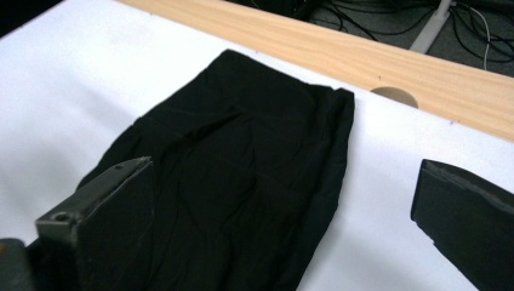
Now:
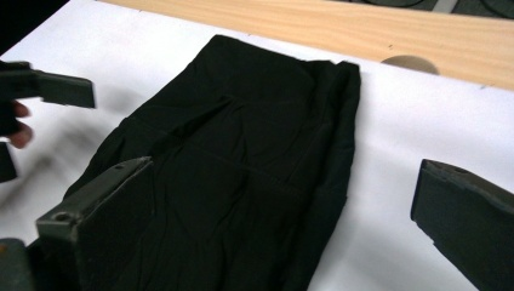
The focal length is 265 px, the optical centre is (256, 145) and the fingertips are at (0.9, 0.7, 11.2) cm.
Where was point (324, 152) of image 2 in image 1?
[321, 165]
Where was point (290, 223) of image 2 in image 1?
[290, 223]
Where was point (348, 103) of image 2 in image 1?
[343, 125]
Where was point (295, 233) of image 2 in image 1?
[293, 232]
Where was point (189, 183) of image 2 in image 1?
[201, 182]
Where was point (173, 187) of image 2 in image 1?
[186, 184]
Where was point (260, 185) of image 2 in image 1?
[266, 188]
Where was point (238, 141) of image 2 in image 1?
[247, 148]
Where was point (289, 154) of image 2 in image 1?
[292, 164]
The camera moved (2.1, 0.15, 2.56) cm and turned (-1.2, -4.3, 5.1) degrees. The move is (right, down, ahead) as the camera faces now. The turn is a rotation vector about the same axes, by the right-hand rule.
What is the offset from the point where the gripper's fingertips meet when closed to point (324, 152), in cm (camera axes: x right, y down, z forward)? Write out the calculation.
Match in image 1: (321, 165)
Lens distortion: small
Without the rotation = (321, 165) rotated by (1.2, 4.3, -5.1) degrees = (344, 153)
Shift in x = 344 - 324 = 20 px
Pixels from centre = 344 - 256 = 88 px
Depth = (focal length · move right - pixels from centre · move ahead) / shift = (265 · 2.1 - 88 · 2.56) / 20 = (556.5 - 225.28) / 20 = 331.22 / 20 = 16.6 cm
Right of the camera = (x - centre x) · depth / focal length = (324 - 256) · 16.6 / 265 = 4.3 cm
Down from the camera = (y - centre y) · depth / focal length = (152 - 145) · 16.6 / 265 = 0.4 cm
From the fingertips = (right, down, depth) - fingertips = (4.3, 0.4, 16.6) - (0.9, 0.7, 11.2) = (3.4, -0.3, 5.4) cm
If I closed now, would that point be between the fingertips? no
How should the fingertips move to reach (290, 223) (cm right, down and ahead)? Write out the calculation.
Match in image 1: (290, 223)
Lens distortion: small
Without the rotation = (290, 223) rotated by (1.2, 4.3, -5.1) degrees = (317, 214)
Shift in x = 317 - 290 = 27 px
Pixels from centre = 317 - 256 = 61 px
Depth = (focal length · move right - pixels from centre · move ahead) / shift = (265 · 2.1 - 61 · 2.56) / 27 = (556.5 - 156.16) / 27 = 400.34 / 27 = 14.8 cm
Right of the camera = (x - centre x) · depth / focal length = (290 - 256) · 14.8 / 265 = 1.9 cm
Down from the camera = (y - centre y) · depth / focal length = (223 - 145) · 14.8 / 265 = 4.4 cm
From the fingertips = (right, down, depth) - fingertips = (1.9, 4.4, 14.8) - (0.9, 0.7, 11.2) = (1.0, 3.7, 3.6) cm
If I closed now, would that point be between the fingertips? no
